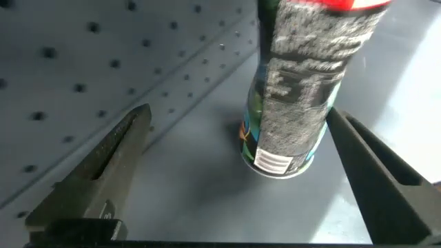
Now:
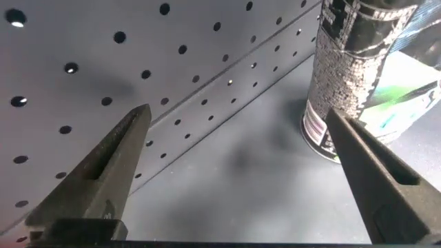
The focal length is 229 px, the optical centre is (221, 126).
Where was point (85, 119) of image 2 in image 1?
[15, 136]
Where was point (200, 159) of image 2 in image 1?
[144, 169]
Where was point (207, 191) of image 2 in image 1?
[154, 198]
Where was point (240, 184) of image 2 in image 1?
[185, 186]
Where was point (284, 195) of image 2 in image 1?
[225, 190]
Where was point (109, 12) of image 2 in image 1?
[36, 29]
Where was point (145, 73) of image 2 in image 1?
[79, 87]
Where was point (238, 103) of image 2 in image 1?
[176, 113]
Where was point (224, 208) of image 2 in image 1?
[173, 211]
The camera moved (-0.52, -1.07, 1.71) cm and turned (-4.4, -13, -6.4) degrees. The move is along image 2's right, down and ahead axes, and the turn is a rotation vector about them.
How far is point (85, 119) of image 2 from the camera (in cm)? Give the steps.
Same point in image 1: (15, 136)
Lens distortion: small
With the camera's turn undone = (15, 136) rotated by (4.4, 13, 6.4) degrees = (95, 101)
Parallax in y = 101 - 119 = -18 px
Pixels from centre = 101 - 126 = -25 px
Depth = (focal length · move down - pixels from centre · move ahead) / parallax = (229 · (-1.07) - (-25) · 1.71) / (-18) = (-245.03 - (-42.75)) / (-18) = -202.28 / (-18) = 11.2 cm
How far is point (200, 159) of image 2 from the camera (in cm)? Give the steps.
Same point in image 1: (144, 169)
Lens distortion: small
With the camera's turn undone = (144, 169) rotated by (4.4, 13, 6.4) degrees = (196, 144)
Parallax in y = 144 - 159 = -15 px
Pixels from centre = 144 - 126 = 18 px
Depth = (focal length · move down - pixels from centre · move ahead) / parallax = (229 · (-1.07) - 18 · 1.71) / (-15) = (-245.03 - 30.78) / (-15) = -275.81 / (-15) = 18.4 cm
